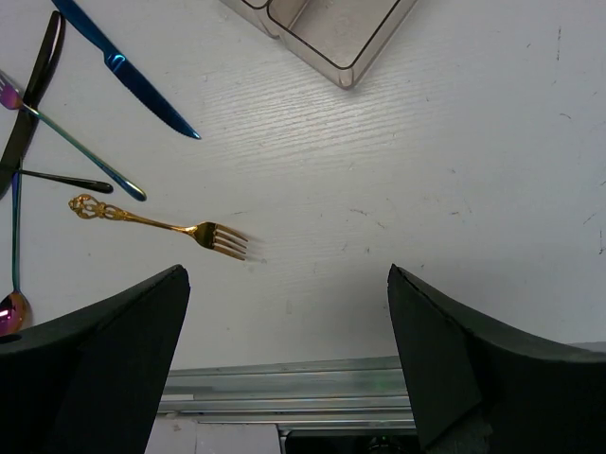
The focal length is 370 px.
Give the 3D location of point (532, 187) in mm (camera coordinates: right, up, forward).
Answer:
(197, 39, 315)

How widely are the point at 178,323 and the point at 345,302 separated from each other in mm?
234

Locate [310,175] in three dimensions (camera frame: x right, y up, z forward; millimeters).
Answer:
(6, 53, 342)

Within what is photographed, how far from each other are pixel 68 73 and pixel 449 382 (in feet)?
1.417

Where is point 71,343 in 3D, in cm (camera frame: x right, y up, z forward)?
(-4.7, -2.2, 7.4)

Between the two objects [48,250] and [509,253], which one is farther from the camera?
[48,250]

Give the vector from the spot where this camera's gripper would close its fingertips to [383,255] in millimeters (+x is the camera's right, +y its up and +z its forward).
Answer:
(81, -5, 193)

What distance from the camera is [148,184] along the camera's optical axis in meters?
0.368

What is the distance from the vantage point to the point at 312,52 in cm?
28.0

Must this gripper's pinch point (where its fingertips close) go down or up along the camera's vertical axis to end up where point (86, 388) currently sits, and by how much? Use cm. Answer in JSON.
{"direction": "down", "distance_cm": 1.7}

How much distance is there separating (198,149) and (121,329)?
0.940ft

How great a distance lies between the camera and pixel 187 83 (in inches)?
13.70

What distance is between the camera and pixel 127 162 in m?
0.368

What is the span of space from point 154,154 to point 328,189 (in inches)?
6.84

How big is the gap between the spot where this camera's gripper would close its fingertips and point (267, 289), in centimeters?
22.0

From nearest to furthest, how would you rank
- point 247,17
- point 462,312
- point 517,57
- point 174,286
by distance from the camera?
1. point 462,312
2. point 174,286
3. point 517,57
4. point 247,17

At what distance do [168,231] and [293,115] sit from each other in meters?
0.168

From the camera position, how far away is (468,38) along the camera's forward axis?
307 mm

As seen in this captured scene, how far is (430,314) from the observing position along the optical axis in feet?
0.330

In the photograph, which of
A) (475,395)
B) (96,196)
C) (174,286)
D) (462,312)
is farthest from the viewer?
(96,196)

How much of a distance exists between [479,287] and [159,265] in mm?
309

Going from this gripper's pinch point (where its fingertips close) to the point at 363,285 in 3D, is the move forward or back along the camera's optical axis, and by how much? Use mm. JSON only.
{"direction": "forward", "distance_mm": 199}

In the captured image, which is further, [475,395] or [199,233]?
[199,233]

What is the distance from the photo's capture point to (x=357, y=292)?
350mm

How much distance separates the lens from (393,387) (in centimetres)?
35.8

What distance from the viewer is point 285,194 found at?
0.348 m

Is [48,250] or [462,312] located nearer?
[462,312]
